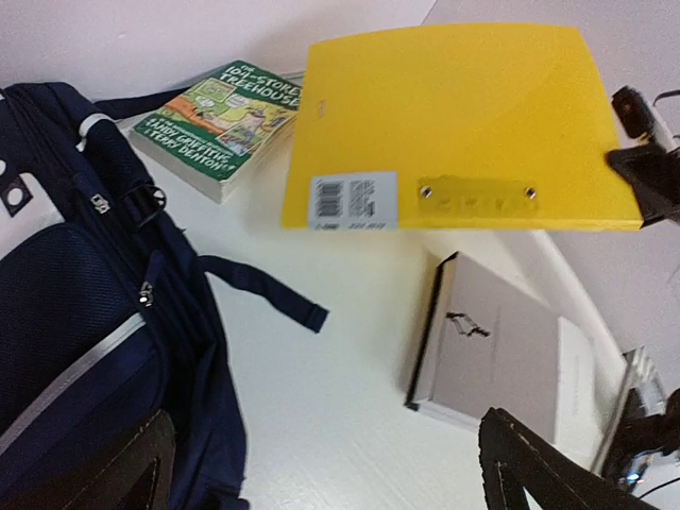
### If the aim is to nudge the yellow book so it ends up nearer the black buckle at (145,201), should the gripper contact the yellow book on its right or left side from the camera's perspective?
Right.

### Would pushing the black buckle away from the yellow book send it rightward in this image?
No.

